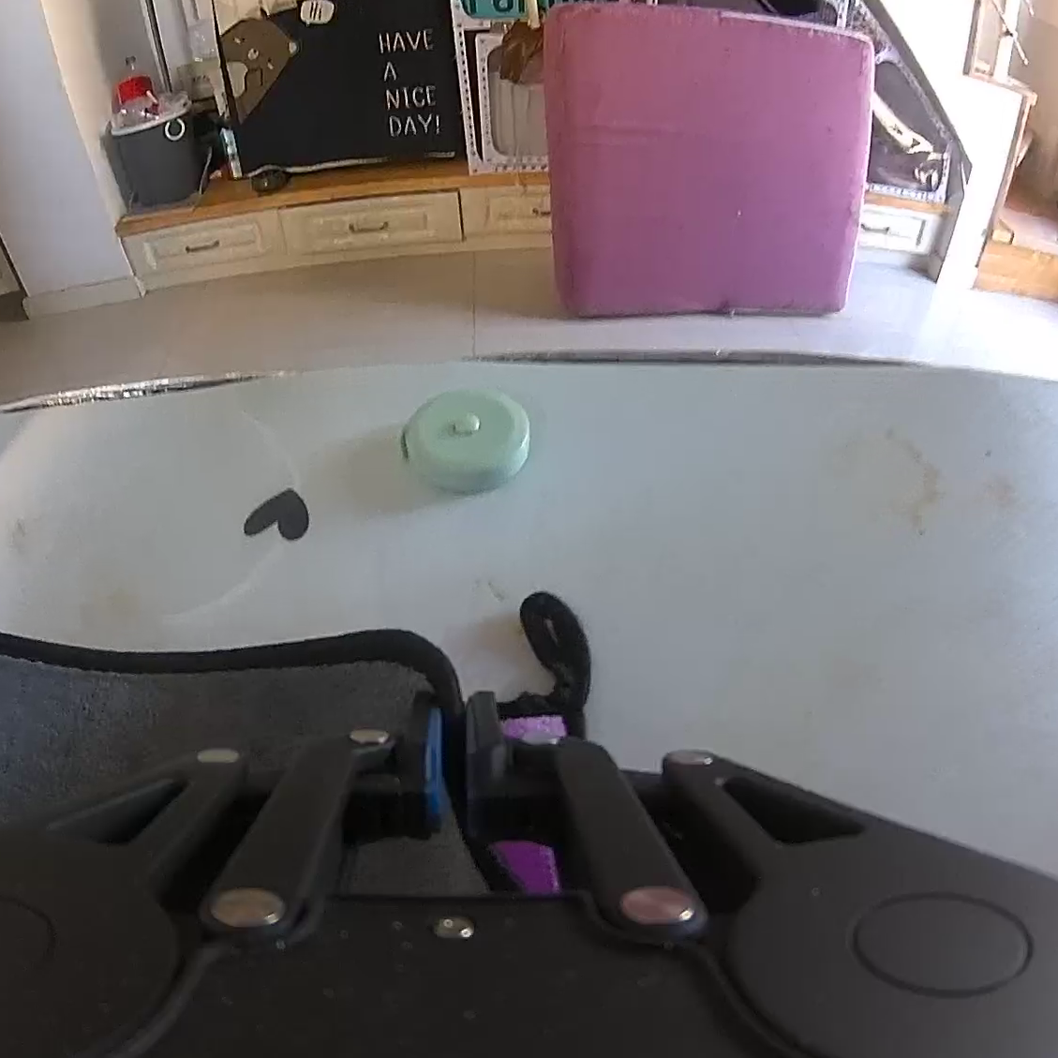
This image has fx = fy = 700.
true width of the round mint-green tape measure: 0.052m
viewer distance to the round mint-green tape measure: 0.269m
point-to-point distance the round mint-green tape measure at pixel (x=468, y=452)–the pink cushion at pixel (x=707, y=166): 1.368m
